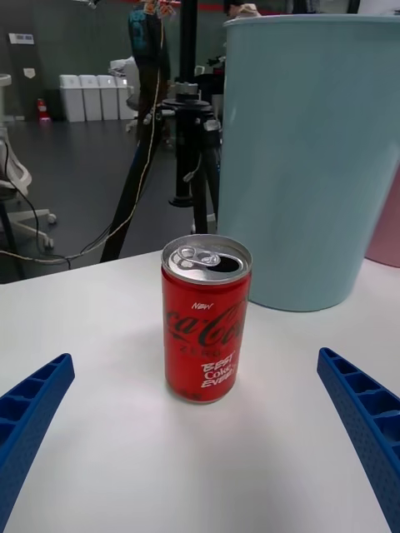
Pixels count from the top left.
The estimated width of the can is 1.9 inches.
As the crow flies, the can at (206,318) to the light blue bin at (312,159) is 5.4 inches.
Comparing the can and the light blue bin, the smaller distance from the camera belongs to the can.
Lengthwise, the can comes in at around 4.4 inches.
